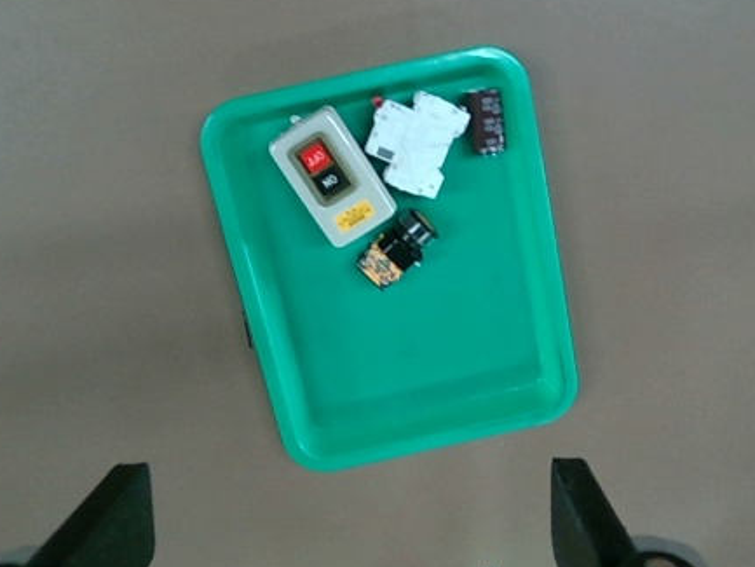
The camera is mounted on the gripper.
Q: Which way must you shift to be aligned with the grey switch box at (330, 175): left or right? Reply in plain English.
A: The side of the gripper that the grey switch box at (330, 175) is on is the left.
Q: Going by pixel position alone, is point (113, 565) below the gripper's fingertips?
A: Yes.
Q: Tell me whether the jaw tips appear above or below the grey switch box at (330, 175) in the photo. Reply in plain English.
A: In the photo, the jaw tips are below the grey switch box at (330, 175).
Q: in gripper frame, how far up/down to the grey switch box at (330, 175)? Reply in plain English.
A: The TCP, moving up or down in the tool frame to center on the grey switch box at (330, 175), needs to go 64 millimetres up.
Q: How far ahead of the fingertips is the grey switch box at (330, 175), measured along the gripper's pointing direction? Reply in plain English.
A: Counting only the direction the gripper points, the grey switch box at (330, 175) is ahead of the jaw tips by 355 millimetres.
